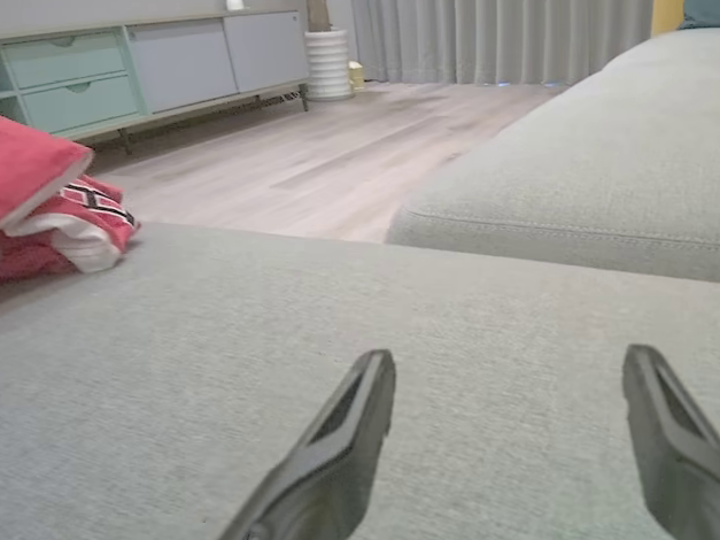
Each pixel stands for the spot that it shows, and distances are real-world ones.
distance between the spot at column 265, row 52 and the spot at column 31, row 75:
1.1 m
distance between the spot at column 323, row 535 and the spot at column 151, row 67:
2.7 m
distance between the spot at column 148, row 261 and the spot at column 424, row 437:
0.3 m
